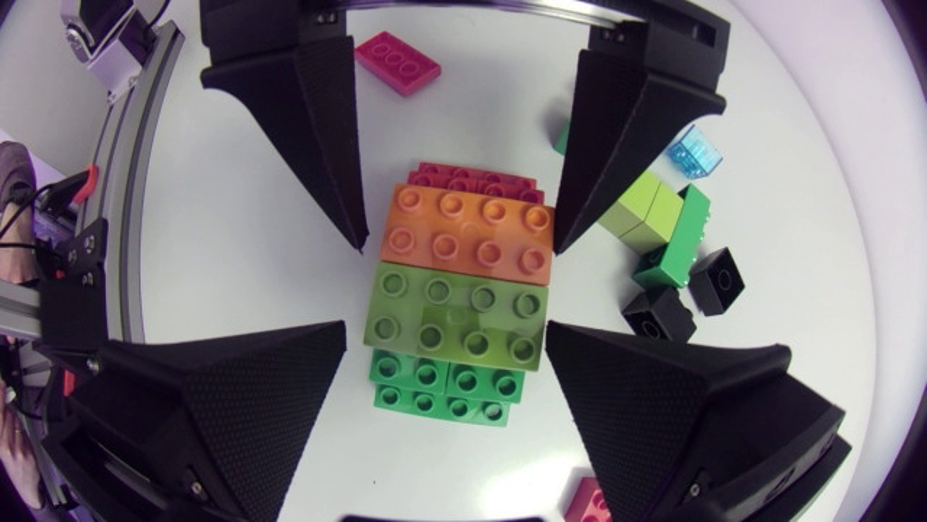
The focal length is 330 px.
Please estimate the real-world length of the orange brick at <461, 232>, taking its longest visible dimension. 2.4 in or so.
